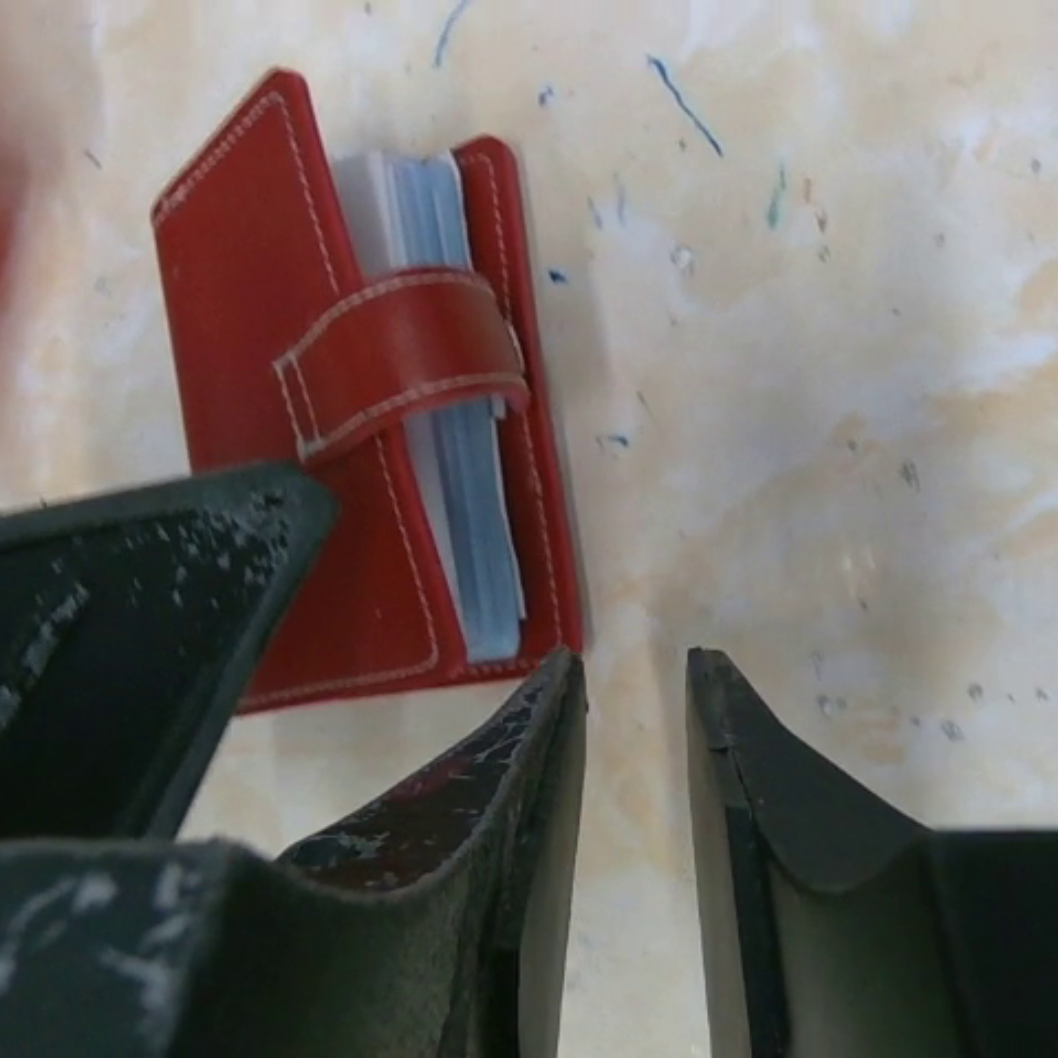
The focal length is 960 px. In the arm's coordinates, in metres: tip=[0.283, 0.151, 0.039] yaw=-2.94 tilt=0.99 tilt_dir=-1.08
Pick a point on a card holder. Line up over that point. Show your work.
Card holder: pixel (322, 351)
Where the gripper would land: (697, 656)
Error right in the picture ~ -0.050 m
Error up in the picture ~ 0.051 m
Picture right, in the arm's axes = (cos(yaw), sin(yaw)) = (cos(-2.94), sin(-2.94)) = (-0.980, -0.200)
Picture up, in the arm's axes = (-sin(yaw), cos(yaw)) = (0.200, -0.980)
Move = error right * picture right + error up * picture up = -0.050 * (-0.980, -0.200) + 0.051 * (0.200, -0.980) = (0.059, -0.040) m
Goal = tip + move = (0.283, 0.151) + (0.059, -0.040) = (0.342, 0.111) m
Length of the move = sqrt(0.059**2 + (-0.040)**2) = 0.071 m
Already lined up (within 0.02 m)? 0.071 >= 0.02, so no
